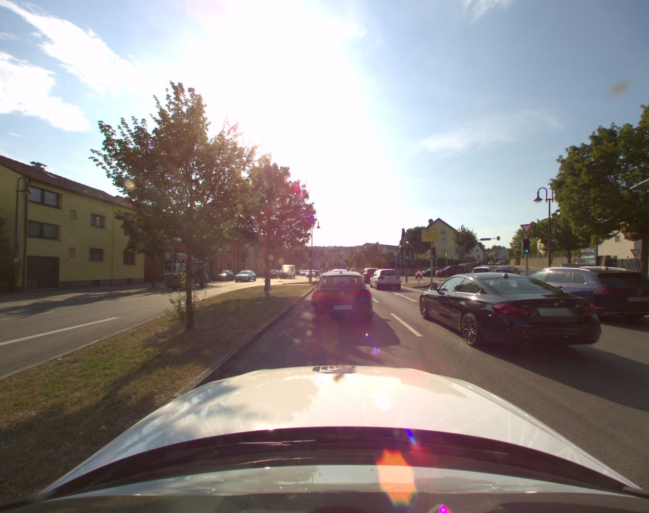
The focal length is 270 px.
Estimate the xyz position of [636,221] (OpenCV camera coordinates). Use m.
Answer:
(13.21, -1.45, 11.05)

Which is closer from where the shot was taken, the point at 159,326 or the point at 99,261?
the point at 159,326

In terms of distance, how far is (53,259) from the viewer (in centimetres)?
1897

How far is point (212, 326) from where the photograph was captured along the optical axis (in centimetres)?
648

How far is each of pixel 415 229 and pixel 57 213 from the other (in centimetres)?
4979

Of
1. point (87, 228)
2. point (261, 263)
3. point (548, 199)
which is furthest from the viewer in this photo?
point (261, 263)

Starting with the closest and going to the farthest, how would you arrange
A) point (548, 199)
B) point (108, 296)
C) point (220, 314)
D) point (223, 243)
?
1. point (220, 314)
2. point (108, 296)
3. point (548, 199)
4. point (223, 243)

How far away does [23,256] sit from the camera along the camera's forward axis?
1695cm

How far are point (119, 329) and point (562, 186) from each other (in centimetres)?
1966

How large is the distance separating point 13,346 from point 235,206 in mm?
5334

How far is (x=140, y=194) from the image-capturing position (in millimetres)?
4885

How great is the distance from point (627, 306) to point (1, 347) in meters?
13.9

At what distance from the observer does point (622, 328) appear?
237 inches

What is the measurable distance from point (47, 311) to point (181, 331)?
8.80 meters

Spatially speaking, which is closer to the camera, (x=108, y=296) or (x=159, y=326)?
(x=159, y=326)

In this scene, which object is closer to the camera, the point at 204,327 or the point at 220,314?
the point at 204,327

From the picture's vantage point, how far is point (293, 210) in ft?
48.4

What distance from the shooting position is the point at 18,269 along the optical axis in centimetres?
1672

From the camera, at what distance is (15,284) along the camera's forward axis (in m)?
16.8

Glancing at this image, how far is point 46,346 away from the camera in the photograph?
5.44m

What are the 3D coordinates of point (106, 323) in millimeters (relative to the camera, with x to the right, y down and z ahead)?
(-6256, 1920, 7765)

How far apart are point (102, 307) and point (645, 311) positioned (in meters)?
17.7

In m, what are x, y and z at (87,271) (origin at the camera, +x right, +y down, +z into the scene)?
(-18.53, 1.19, 21.32)
